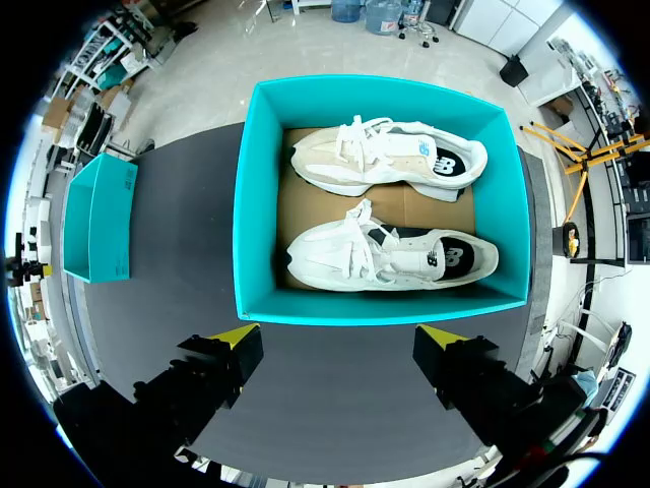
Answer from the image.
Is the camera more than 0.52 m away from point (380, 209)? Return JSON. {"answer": false}
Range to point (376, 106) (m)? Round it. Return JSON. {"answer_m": 0.26}
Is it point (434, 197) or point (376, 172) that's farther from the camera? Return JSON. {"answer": "point (434, 197)"}
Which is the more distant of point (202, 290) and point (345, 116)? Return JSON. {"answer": "point (202, 290)"}
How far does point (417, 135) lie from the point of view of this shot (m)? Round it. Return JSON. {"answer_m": 0.25}
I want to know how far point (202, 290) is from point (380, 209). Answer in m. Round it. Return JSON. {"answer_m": 0.36}
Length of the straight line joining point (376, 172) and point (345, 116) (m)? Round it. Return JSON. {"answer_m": 0.12}
